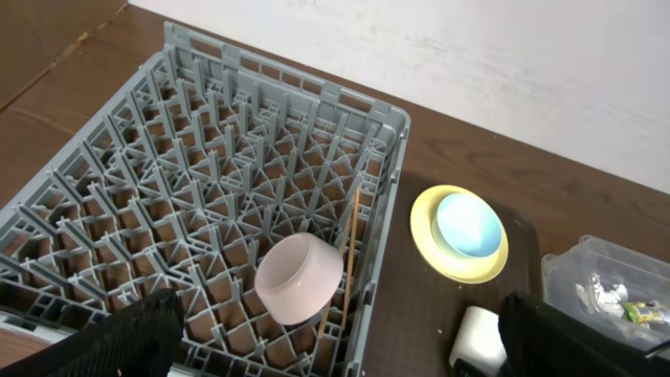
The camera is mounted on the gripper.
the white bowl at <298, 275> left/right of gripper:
Left.
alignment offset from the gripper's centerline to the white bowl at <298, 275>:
43 mm to the left / 192 mm down.
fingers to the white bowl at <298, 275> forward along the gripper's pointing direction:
239 mm.
